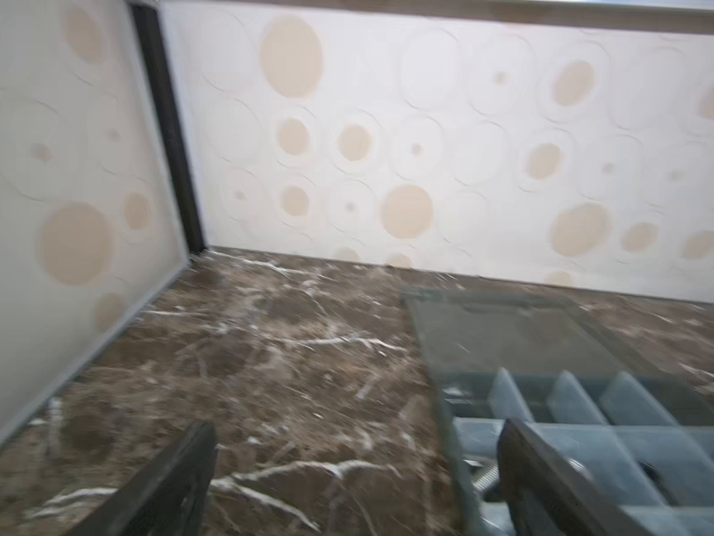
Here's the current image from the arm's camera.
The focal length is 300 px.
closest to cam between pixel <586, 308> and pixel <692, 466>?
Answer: Pixel <692, 466>.
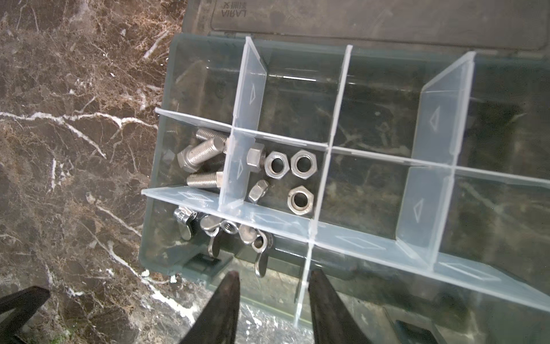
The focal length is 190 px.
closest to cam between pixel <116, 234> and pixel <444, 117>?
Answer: Pixel <444, 117>.
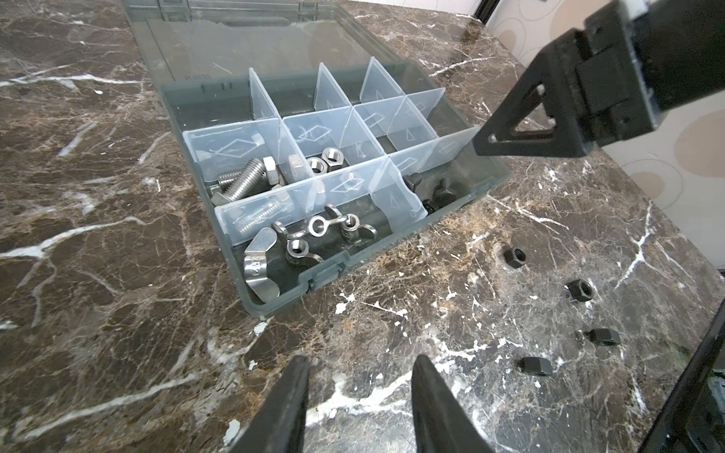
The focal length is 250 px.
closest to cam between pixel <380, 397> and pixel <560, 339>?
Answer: Pixel <380, 397>.
